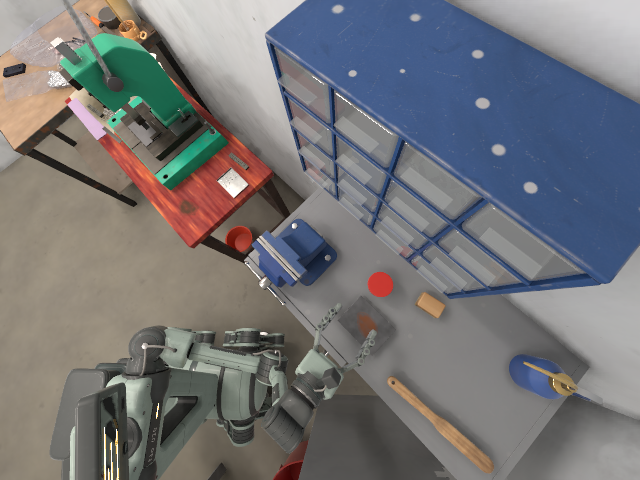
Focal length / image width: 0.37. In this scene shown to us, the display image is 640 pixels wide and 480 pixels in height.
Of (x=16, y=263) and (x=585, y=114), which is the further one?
(x=16, y=263)

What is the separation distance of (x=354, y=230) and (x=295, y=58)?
0.506m

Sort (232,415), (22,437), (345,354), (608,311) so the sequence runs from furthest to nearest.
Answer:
(22,437)
(232,415)
(345,354)
(608,311)

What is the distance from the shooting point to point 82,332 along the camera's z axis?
5.093 feet

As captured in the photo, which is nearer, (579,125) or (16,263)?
(579,125)

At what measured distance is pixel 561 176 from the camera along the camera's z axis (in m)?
0.214

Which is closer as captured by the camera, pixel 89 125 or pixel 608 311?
pixel 608 311

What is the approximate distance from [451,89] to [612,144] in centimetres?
14.1

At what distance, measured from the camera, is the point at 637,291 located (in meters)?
0.366

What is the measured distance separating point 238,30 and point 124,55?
321mm

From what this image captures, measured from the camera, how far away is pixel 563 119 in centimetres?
22.8

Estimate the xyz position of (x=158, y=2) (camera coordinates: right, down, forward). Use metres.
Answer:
(-0.611, -0.899, 0.965)

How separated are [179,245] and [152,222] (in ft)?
0.886

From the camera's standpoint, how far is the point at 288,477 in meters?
1.235

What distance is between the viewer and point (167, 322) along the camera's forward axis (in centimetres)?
152.2

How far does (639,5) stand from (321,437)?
1079 millimetres

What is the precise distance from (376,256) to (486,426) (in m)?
0.462

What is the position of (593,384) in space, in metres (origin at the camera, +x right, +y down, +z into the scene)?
(0.696, 0.368, 0.649)

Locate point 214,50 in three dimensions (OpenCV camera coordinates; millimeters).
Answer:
(-372, -669, 900)

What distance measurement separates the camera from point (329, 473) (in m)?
0.658

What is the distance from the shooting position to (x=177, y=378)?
0.767m

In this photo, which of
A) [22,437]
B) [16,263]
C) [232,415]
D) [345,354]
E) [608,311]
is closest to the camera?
[608,311]

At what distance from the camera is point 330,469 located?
0.675 metres
